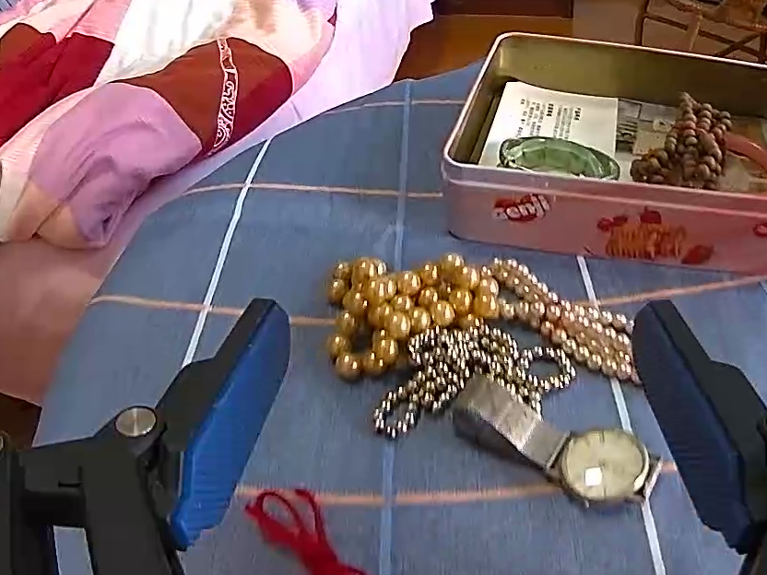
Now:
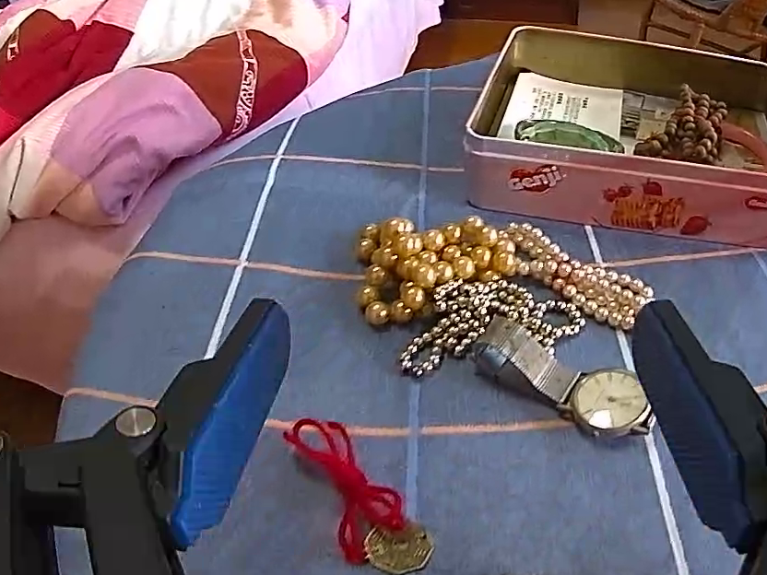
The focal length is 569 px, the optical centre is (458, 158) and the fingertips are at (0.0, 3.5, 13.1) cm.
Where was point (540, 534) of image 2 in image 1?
out of view
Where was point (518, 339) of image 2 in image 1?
[500, 399]
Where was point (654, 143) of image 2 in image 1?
[653, 160]
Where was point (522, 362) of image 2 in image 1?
[504, 425]
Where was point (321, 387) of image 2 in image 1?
[291, 444]
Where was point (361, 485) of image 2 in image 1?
[330, 560]
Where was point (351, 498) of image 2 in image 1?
out of view
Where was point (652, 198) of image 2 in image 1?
[650, 227]
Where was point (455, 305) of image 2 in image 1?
[432, 358]
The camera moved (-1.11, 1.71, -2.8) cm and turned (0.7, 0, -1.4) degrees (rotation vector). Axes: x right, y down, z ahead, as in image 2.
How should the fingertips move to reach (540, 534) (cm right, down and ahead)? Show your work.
Match in image 1: out of view, so can't triangulate
Estimated depth ≈ 16.5 cm
Right of the camera ≈ 2.8 cm
Down from the camera ≈ 13.1 cm
Offset = (right, down, depth) − fingertips = (2.8, 13.1, 16.5) − (0.0, 3.5, 13.1) = (2.8, 9.6, 3.4) cm
Would the fingertips close on that exact spot? no
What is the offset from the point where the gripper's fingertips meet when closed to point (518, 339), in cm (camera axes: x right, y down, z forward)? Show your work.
Match in image 1: (500, 399)
Lens distortion: too large to triangulate
Estimated depth ≈ 21.9 cm
Right of the camera ≈ 2.4 cm
Down from the camera ≈ 7.3 cm
Offset = (right, down, depth) − fingertips = (2.4, 7.3, 21.9) − (0.0, 3.5, 13.1) = (2.4, 3.8, 8.8) cm
Would the fingertips close on that exact spot? no
